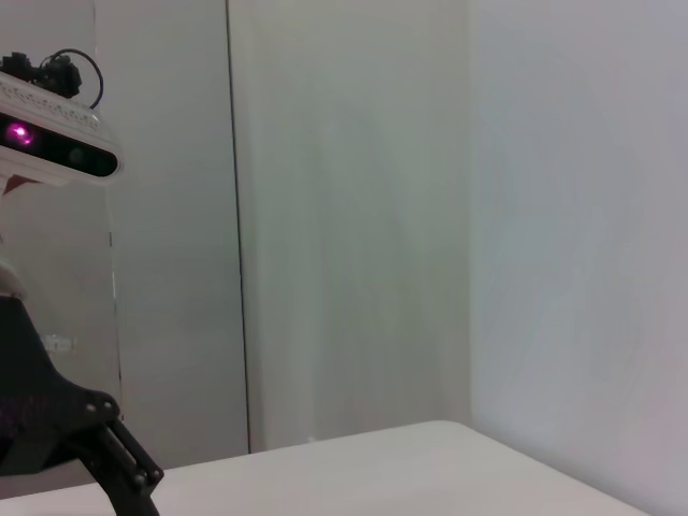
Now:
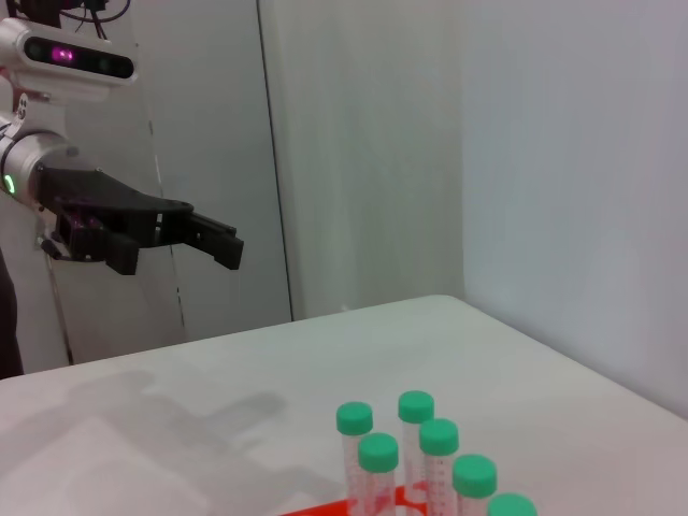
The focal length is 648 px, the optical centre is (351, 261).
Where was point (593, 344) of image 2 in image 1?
[660, 484]
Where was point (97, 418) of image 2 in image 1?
out of view
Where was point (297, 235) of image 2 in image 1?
[262, 356]
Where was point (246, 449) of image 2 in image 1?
out of view
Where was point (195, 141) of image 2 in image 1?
[156, 252]
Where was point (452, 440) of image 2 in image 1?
out of view
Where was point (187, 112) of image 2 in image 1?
[150, 222]
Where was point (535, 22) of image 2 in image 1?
[566, 95]
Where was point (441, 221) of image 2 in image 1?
[431, 337]
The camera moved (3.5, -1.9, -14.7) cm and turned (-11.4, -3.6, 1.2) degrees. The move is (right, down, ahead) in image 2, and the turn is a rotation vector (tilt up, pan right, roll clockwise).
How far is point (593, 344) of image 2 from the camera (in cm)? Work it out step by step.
In image 1: (660, 484)
Lens distortion: small
Without the rotation = (660, 484) rotated by (11.4, 3.6, -1.2) degrees = (699, 345)
Shift in x = 699 - 593 = 106 px
Pixels from centre = 699 - 351 = 348 px
Depth = (focal length * move right - pixels from centre * move ahead) / shift = (648 * 3.5 - 348 * (-14.7)) / 106 = (2268 - (-5115.6)) / 106 = 7383.6 / 106 = 69.7 cm
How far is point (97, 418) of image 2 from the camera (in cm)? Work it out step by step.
In image 1: out of view, so can't triangulate
Depth ~ 63.1 cm
